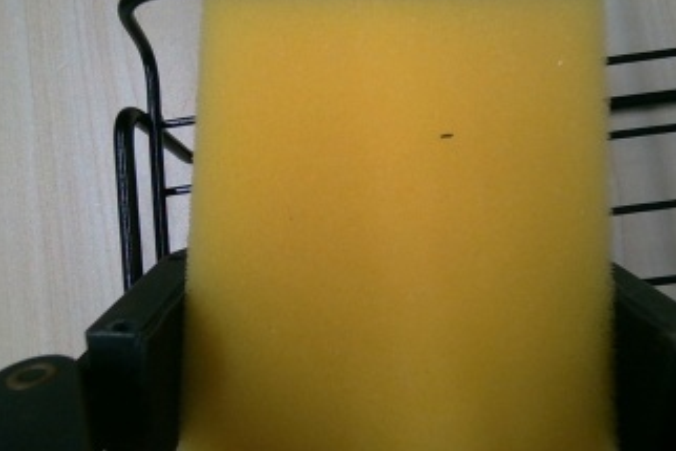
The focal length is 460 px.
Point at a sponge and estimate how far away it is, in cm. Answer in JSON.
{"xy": [395, 238], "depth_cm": 7.2}
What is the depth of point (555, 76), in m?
0.072
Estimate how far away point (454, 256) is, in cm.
7.2
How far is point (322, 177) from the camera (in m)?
0.072
